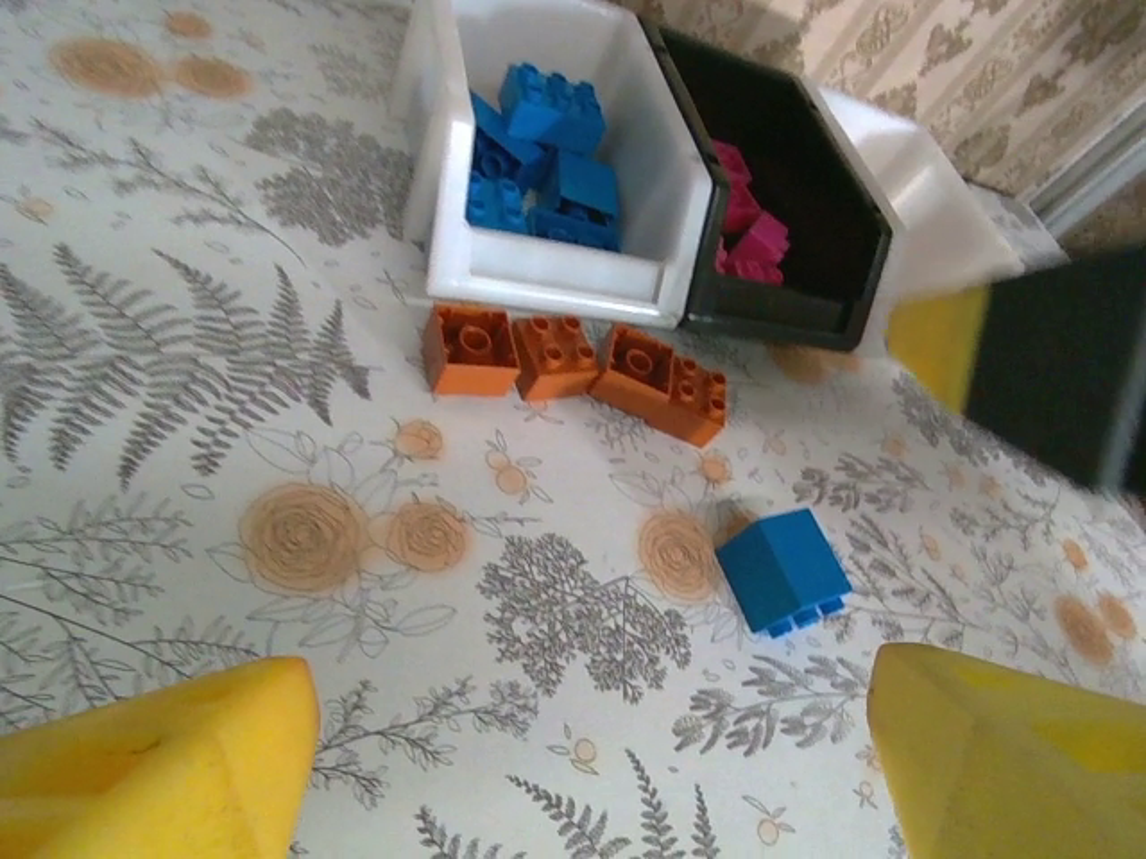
**If this photo is mirrored horizontally, which side of the loose orange bricks will the loose blue brick at [783, 569] be on, right or left?**
left

**Which one, the loose orange bricks or the loose blue brick at [783, 569], is not the rightmost of the two?**
the loose orange bricks

**If a marble started at the black tray at [779, 323] and rolled straight toward the right edge of the photo, would it cross the photo's centre line?**
no

**Using top-left origin pixel coordinates, which of the loose orange bricks or the loose blue brick at [783, 569] has the maximum vertical coordinate?**
the loose blue brick

**Rotate the picture 90 degrees clockwise: which edge, bottom or top, is the black tray at [779, 323] now closer to?**
bottom

